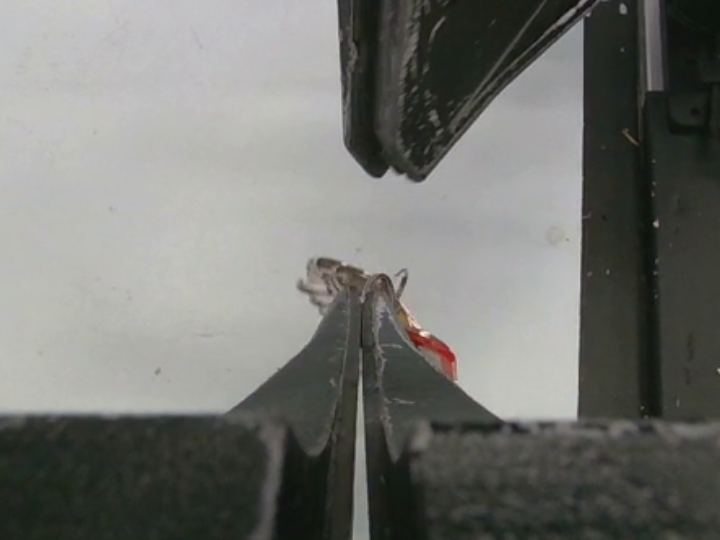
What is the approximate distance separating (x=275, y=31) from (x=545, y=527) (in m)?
0.525

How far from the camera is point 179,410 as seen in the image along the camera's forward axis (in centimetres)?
38.4

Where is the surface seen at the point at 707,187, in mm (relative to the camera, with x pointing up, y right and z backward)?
(49, 207, -370)

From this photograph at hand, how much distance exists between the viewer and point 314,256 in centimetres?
41.1

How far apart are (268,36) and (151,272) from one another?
0.708 ft

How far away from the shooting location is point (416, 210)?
1.346 feet

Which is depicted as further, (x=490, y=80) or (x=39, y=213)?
(x=39, y=213)

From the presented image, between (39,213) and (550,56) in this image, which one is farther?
(39,213)

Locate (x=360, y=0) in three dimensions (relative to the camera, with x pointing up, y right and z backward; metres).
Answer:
(0.059, 0.000, -0.136)

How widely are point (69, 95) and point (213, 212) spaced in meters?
0.195

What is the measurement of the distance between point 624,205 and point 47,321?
0.381m

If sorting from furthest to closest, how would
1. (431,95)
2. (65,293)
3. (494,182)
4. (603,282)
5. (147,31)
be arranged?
(147,31), (65,293), (494,182), (603,282), (431,95)

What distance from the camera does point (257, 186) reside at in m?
0.444

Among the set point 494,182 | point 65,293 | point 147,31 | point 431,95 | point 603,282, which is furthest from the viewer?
point 147,31

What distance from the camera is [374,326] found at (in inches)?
4.80

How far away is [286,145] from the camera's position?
1.492 feet

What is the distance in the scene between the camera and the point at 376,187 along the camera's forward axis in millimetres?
424

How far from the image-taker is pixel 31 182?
0.489m

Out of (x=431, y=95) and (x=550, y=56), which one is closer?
(x=431, y=95)

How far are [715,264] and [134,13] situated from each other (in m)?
0.502

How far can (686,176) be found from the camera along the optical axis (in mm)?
376

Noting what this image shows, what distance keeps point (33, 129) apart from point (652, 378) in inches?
19.30

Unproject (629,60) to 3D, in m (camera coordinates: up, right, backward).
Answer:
(0.146, 0.188, -0.430)
